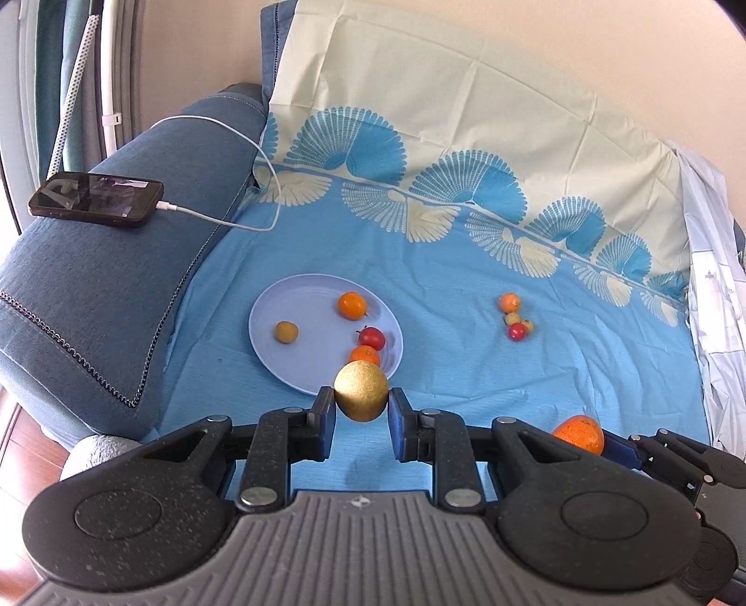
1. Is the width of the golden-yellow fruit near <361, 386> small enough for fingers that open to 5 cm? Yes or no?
yes
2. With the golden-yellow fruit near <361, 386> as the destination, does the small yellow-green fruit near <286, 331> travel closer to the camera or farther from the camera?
closer
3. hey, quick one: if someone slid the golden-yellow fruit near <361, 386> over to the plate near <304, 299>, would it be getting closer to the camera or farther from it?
farther
